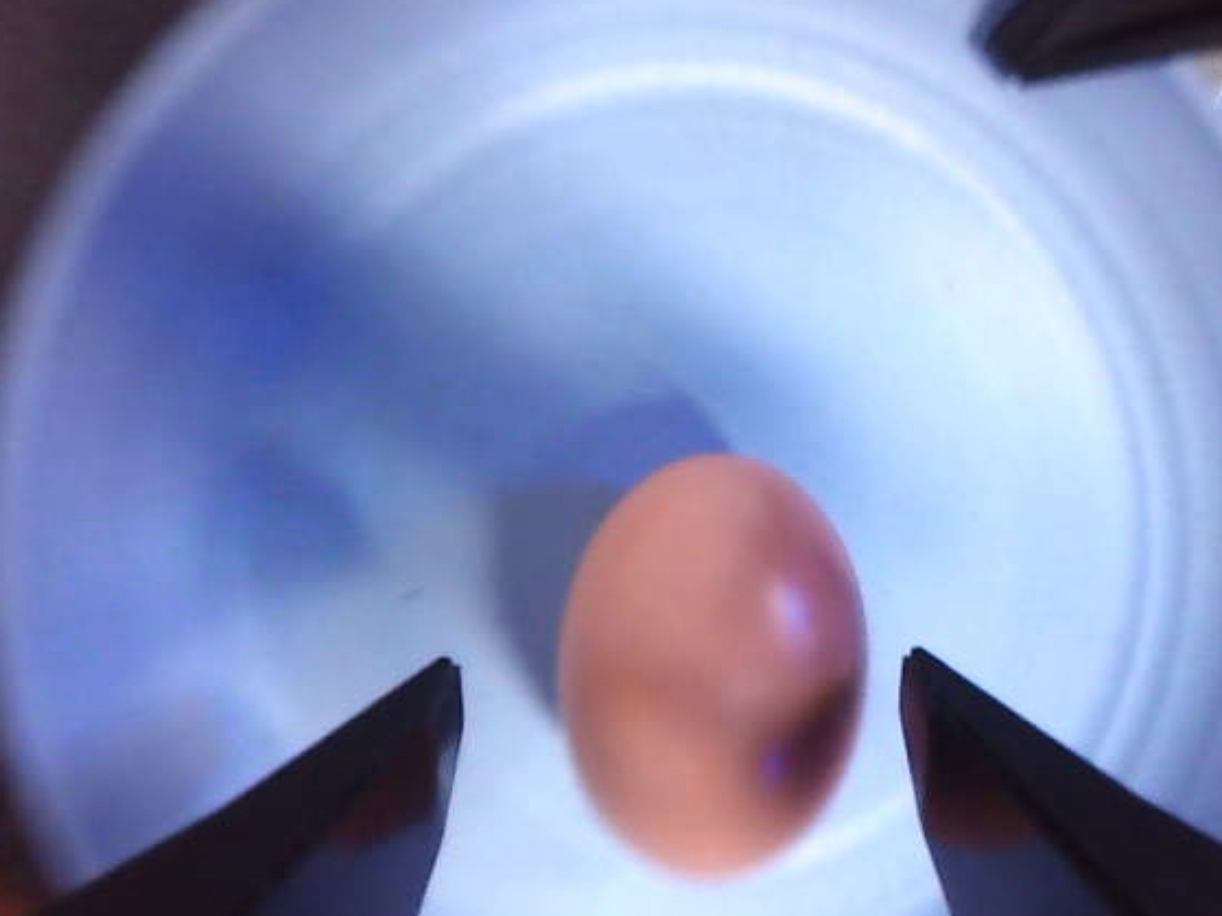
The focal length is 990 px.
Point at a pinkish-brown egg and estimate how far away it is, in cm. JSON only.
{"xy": [709, 665], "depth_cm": 13.4}
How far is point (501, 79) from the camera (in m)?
0.168
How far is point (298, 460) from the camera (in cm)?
16.0
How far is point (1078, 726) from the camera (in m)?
0.177
